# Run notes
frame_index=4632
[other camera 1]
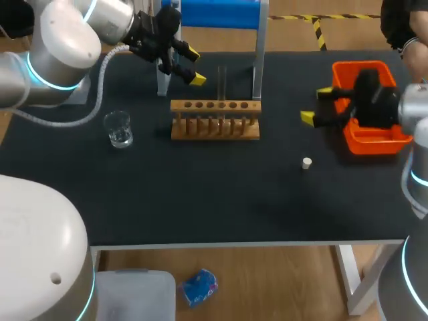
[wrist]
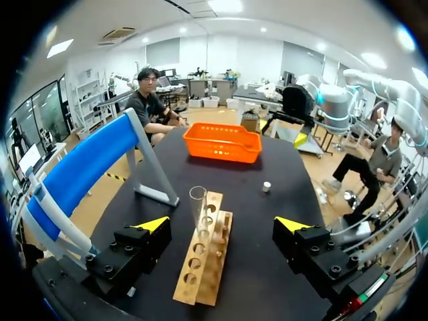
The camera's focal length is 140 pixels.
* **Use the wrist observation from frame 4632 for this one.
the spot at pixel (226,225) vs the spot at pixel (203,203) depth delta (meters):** 0.14
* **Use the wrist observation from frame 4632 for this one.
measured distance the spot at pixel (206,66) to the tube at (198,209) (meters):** 5.40
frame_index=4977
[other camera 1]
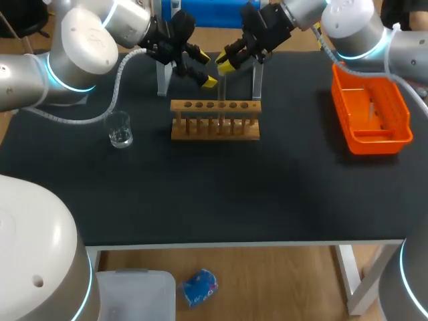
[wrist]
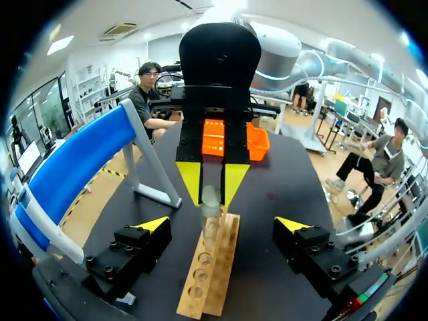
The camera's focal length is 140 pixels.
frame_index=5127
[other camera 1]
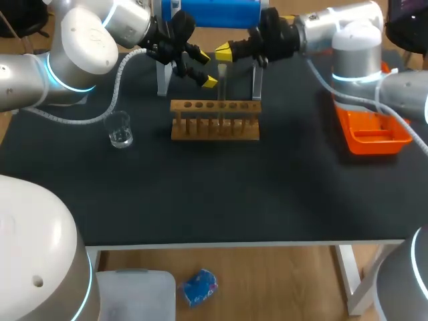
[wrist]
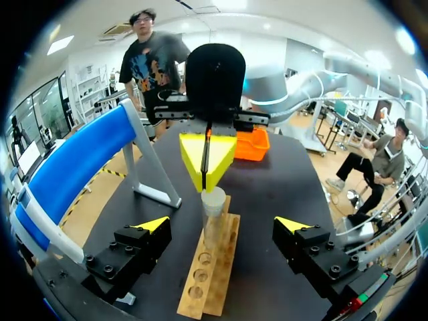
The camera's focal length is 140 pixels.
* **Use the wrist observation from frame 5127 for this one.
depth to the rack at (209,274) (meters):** 0.17
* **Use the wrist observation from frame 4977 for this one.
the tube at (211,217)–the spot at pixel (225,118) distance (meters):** 0.10
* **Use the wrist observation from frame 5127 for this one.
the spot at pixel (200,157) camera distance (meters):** 0.10
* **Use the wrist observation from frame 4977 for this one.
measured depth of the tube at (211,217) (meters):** 0.13
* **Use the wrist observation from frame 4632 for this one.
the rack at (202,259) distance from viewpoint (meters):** 0.20
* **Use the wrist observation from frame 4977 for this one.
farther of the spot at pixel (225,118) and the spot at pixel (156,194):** spot at pixel (156,194)
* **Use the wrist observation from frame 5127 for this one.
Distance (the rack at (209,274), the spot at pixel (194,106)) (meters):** 0.23
